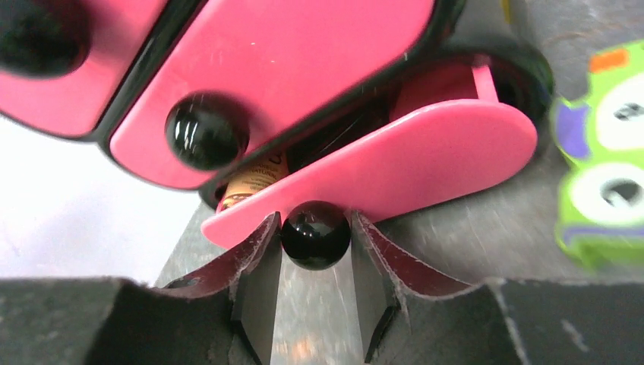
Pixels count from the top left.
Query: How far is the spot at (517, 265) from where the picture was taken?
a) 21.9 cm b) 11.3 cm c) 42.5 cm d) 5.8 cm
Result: b
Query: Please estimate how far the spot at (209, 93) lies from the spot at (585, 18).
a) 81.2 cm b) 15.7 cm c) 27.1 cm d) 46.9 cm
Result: b
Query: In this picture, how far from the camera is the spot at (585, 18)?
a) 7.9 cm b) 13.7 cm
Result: b
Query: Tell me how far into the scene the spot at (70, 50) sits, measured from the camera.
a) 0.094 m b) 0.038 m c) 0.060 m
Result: a
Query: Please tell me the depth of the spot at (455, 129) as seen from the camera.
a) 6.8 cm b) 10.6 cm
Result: b
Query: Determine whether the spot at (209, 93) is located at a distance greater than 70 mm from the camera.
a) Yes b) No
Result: a
